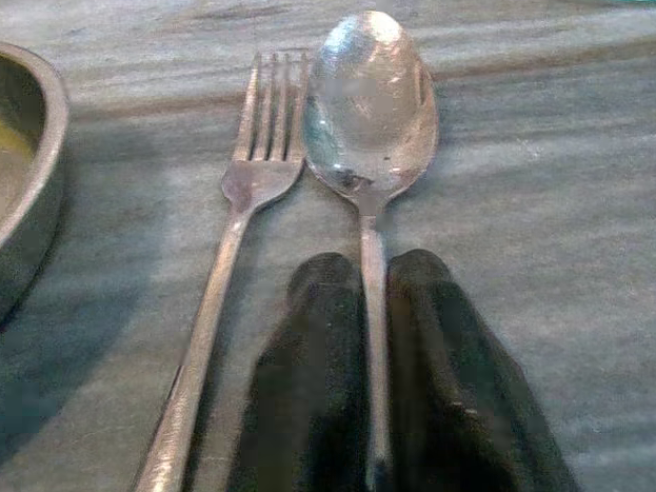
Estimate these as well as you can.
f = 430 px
Q: I'd like to know the distance between the fork located at [242, 216] and the spoon located at [370, 100]. Answer in mm. Format: JSON
A: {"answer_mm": 53}
Q: Distance of the spot at [126, 398] relative to the spot at [136, 252], in mm? Format: JSON
A: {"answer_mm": 39}
Q: What's the range from the camera to the spot at [404, 146], in mm? Format: JSON
A: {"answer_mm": 128}
Q: How far into the scene is the fork located at [242, 216], counting from the camera, in mm? Format: JSON
A: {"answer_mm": 114}
Q: The spoon located at [370, 100] and the spot at [14, 451]: which of them is farther from the lens? Format: JSON
A: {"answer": "spoon located at [370, 100]"}
Q: For this image, determine the depth of the spot at [599, 212]. Answer in mm. Format: JSON
A: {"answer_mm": 108}
Q: What depth does the camera see the spot at [126, 398] at, in mm? Format: JSON
A: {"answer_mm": 88}
